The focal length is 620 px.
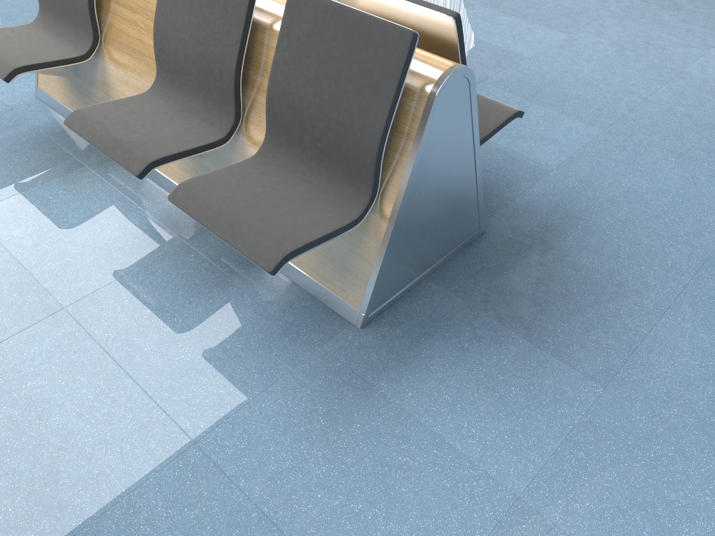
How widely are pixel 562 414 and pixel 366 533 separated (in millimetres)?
686

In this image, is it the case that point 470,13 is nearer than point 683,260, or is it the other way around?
point 683,260

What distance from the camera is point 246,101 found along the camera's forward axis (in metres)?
2.19

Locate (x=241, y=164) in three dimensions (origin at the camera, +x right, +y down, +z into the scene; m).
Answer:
(-0.39, -0.35, 2.07)

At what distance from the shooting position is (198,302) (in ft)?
6.96

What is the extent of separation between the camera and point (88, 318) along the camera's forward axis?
2052 mm

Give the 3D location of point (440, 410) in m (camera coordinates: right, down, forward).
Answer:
(0.25, 0.42, 1.83)

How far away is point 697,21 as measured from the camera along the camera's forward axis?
4.23 m

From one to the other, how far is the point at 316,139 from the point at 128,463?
108 centimetres

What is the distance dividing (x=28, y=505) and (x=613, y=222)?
2253 millimetres

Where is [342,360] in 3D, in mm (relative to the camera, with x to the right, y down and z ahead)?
(-47, 292, 1954)

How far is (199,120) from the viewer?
227 cm

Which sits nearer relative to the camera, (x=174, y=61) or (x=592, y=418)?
(x=592, y=418)

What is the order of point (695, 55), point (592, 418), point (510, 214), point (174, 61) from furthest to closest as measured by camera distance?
point (695, 55) → point (510, 214) → point (174, 61) → point (592, 418)

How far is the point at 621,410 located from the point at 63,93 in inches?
110

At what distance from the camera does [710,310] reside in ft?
7.11

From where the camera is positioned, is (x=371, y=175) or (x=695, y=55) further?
(x=695, y=55)

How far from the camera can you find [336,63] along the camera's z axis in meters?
1.82

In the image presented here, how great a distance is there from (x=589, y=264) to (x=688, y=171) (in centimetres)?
91

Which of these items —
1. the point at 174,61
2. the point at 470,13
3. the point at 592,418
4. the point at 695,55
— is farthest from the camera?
the point at 470,13

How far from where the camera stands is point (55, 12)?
2.81 m

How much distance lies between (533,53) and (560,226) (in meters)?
1.71

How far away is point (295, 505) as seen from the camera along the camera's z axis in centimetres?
160
